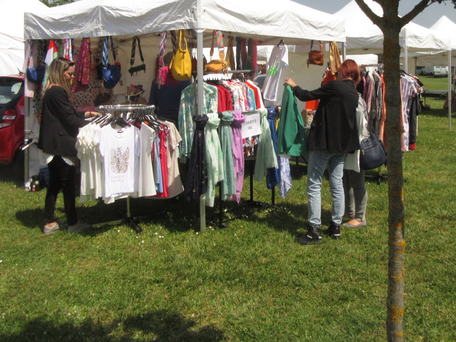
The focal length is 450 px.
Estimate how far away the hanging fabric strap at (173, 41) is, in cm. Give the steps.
Edge pixels: (172, 30), (175, 52)
Physical size ≈ 29.5 cm
Size in the image = sqrt((175 - 172)^2 + (52 - 30)^2) = 22 px
Distance = focal length * physical size / size in the image = 450 * 29.5 / 22 = 603.4 cm
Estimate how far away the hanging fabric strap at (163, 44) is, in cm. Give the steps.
Edge pixels: (165, 31), (161, 60)
Physical size ≈ 38.9 cm
Size in the image = sqrt((165 - 161)^2 + (60 - 31)^2) = 29 px
Distance = focal length * physical size / size in the image = 450 * 38.9 / 29 = 603.6 cm
